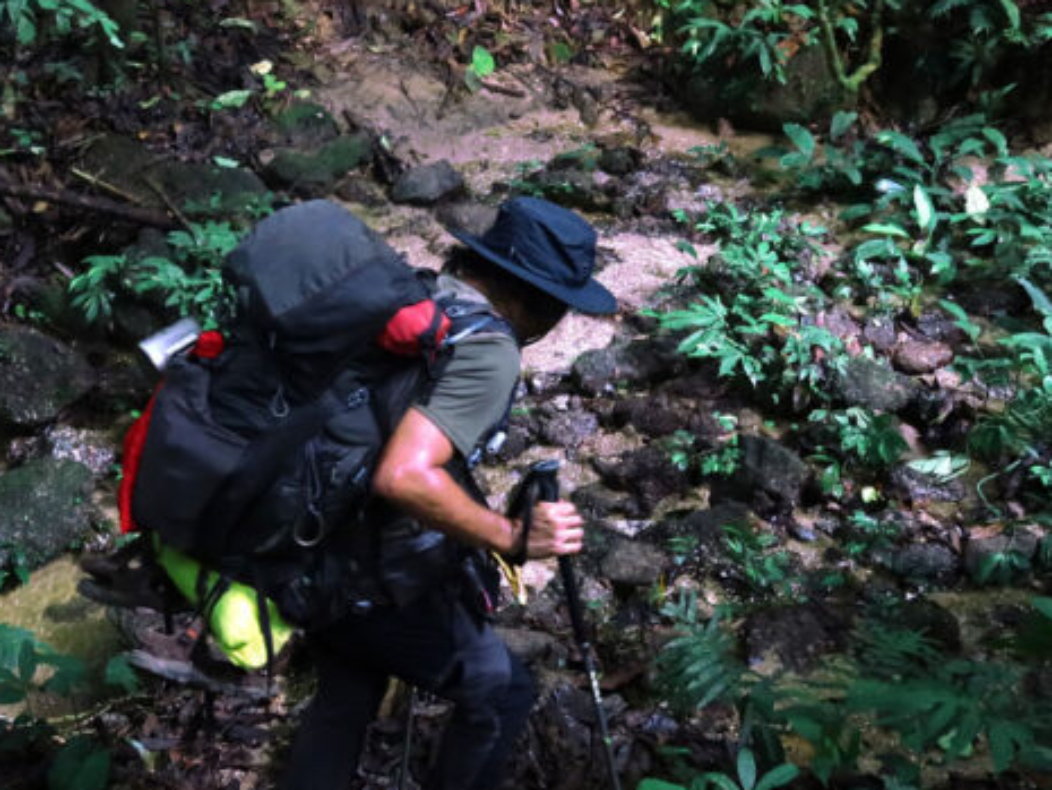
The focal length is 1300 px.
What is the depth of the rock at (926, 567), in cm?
518.8
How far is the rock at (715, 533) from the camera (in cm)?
540.6
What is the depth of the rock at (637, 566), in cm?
525.8
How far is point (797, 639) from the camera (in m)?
4.750
